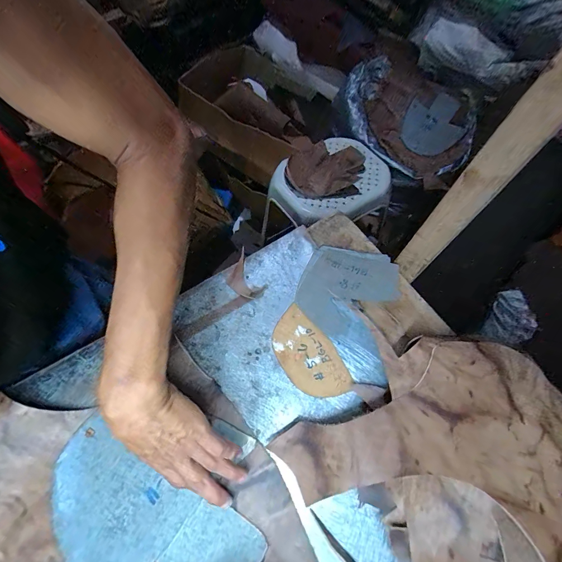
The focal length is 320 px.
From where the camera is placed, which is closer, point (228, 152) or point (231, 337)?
point (231, 337)

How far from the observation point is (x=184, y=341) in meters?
0.423

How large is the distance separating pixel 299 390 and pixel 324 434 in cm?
6.9

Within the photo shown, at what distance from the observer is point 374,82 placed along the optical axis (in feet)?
3.699

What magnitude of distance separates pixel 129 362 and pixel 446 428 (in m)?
0.316

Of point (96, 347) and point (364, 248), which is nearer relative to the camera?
point (96, 347)

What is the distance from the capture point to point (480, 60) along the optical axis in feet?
3.180

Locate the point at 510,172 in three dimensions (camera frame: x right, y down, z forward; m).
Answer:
(0.217, -0.102, 0.304)

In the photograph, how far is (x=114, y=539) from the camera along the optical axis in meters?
0.335

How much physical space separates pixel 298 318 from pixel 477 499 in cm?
26.8

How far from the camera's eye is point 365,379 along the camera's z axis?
1.344 feet

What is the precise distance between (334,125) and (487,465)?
3.969 feet

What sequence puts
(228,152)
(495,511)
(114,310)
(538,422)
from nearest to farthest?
1. (114,310)
2. (495,511)
3. (538,422)
4. (228,152)

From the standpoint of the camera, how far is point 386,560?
33.9 centimetres

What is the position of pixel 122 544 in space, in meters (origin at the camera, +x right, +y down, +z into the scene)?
(-0.164, 0.273, 0.333)

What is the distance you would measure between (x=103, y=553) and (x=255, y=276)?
34.8 centimetres

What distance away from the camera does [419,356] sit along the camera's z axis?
14.39 inches

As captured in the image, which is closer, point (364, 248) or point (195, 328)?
point (195, 328)

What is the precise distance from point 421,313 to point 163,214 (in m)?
0.357

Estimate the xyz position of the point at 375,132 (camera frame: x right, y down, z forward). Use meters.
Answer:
(0.304, -0.480, 1.043)

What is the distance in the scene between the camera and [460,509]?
319 millimetres

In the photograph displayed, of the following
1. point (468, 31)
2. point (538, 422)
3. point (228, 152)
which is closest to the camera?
point (538, 422)

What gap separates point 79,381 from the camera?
1.311 ft
